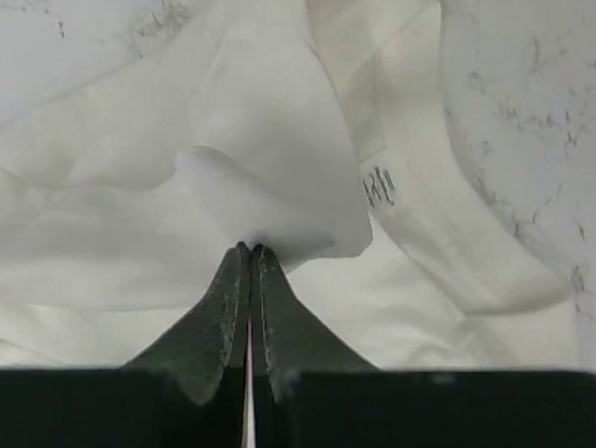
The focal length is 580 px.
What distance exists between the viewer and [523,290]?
263mm

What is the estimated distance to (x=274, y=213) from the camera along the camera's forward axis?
0.577 ft

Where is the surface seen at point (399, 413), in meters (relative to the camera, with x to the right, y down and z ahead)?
(0.006, 0.011, 0.034)

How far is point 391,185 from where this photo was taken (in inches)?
10.75

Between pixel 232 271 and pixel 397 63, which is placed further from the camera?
pixel 397 63

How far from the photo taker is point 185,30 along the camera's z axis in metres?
0.28

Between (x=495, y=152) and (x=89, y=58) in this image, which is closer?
(x=495, y=152)

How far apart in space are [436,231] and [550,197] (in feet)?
0.17

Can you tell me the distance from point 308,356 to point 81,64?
0.26 m

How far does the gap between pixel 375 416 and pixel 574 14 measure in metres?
0.29

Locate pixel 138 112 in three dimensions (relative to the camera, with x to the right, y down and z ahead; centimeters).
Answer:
(-8.0, -5.6, 28.4)

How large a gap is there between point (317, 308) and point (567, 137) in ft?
0.45

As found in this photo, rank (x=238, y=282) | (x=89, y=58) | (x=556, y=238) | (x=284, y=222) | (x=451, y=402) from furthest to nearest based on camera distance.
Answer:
(x=89, y=58) → (x=556, y=238) → (x=284, y=222) → (x=238, y=282) → (x=451, y=402)

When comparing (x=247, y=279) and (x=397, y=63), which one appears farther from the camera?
(x=397, y=63)

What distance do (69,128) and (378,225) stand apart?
16.1cm

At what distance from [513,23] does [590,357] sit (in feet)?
0.50

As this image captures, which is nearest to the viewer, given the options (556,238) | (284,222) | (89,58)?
(284,222)

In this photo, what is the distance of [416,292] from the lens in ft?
0.88

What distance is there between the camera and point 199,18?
0.28 meters

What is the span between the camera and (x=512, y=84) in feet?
0.89

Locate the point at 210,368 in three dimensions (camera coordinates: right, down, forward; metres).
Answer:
(-0.012, 0.019, 0.078)

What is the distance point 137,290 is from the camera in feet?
0.75

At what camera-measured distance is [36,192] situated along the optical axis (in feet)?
0.92
